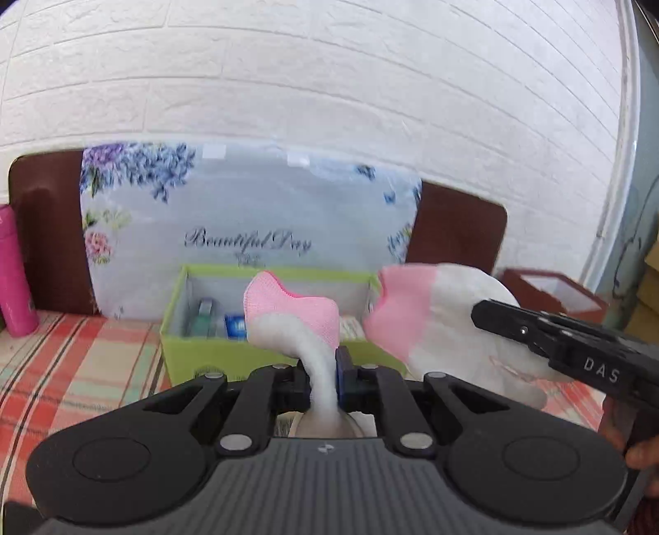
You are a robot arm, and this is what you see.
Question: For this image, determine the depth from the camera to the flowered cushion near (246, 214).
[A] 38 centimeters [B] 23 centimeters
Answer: [A]

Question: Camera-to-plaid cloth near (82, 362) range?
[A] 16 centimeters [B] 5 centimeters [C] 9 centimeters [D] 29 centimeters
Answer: [D]

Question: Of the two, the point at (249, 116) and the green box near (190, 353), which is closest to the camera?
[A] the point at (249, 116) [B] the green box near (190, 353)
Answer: [B]

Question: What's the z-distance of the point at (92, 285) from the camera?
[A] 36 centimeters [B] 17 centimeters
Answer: [A]

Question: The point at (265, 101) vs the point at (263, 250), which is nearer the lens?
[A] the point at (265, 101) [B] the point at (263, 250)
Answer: [A]

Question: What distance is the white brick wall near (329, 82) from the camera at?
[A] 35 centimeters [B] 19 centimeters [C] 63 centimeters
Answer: [A]

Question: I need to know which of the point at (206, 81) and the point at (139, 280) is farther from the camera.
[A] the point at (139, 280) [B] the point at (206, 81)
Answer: [A]

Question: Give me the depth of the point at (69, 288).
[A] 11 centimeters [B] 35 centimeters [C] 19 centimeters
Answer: [B]

